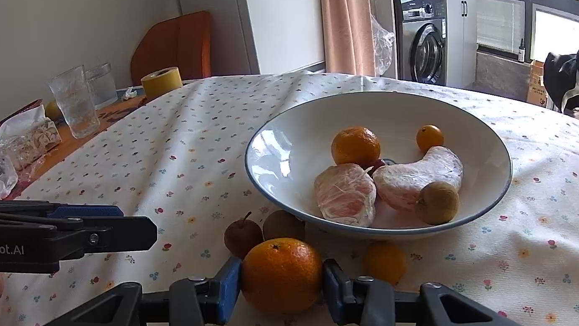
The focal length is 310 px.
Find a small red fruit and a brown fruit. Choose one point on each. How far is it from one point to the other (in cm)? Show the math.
Small red fruit: at (242, 238), depth ≈ 19.4 cm
Brown fruit: at (283, 225), depth ≈ 19.1 cm
Gap across the image ≈ 2.7 cm
Depth gap = 19.4 - 19.1 = 0.3 cm
Total distance = √(gap across the image² + depth gap²) = √(2.7² + 0.3²) = 2.7 cm
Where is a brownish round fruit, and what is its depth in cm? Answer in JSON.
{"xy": [438, 202], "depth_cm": 15.9}
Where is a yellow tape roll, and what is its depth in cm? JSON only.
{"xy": [162, 81], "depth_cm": 53.8}
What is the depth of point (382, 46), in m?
1.309
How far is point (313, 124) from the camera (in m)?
0.294
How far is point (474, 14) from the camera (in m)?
1.834
